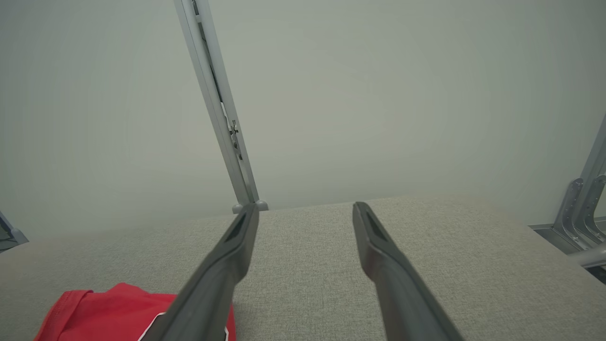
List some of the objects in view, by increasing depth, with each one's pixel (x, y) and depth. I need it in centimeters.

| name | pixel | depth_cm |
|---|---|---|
| red cloth | [124, 312] | 23.4 |
| metal frame post | [201, 41] | 57.3 |

